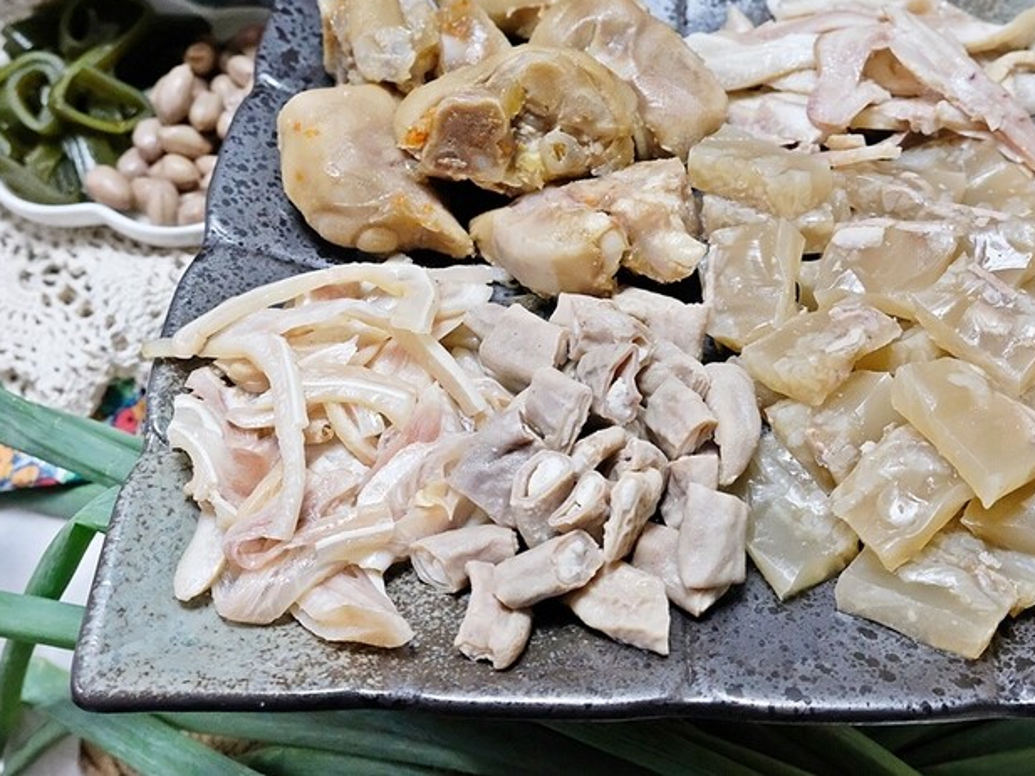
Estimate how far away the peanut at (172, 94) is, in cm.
40.8
